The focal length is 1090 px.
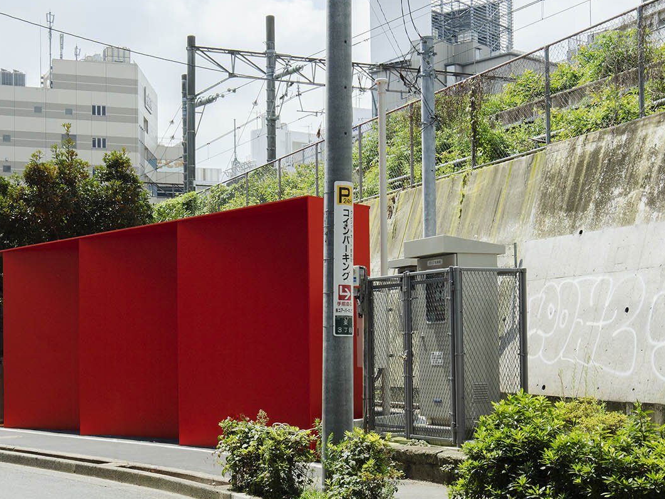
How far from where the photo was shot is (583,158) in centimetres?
1670

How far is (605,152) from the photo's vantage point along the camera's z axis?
1615 centimetres

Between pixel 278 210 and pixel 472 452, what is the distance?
786 centimetres

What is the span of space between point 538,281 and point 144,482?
20.3ft

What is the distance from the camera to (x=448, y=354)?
13.4 m

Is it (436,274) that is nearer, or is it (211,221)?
(436,274)

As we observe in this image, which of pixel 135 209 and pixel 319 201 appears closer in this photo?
pixel 319 201

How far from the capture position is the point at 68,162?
2678cm

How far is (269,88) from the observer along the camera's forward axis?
3418cm

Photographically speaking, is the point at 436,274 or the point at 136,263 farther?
the point at 136,263

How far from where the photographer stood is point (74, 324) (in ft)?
72.9

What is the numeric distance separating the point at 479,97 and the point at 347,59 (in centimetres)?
1065

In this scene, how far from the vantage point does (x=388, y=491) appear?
10186 mm

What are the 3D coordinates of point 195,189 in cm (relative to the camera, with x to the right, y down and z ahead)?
(-461, -201, 3673)

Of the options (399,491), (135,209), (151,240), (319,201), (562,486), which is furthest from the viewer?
(135,209)

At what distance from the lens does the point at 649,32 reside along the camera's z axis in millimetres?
17710

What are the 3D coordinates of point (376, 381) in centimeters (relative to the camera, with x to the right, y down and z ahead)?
(61, 181, 1524)

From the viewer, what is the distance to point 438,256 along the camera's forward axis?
1458 centimetres

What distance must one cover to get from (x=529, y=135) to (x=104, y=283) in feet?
27.5

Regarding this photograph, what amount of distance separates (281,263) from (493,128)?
7396 millimetres

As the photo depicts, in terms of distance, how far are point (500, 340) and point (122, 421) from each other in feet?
28.6

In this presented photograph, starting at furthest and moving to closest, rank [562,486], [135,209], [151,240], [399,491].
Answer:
[135,209]
[151,240]
[399,491]
[562,486]

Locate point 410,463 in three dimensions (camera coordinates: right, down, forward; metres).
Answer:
(0.90, 2.45, 12.82)
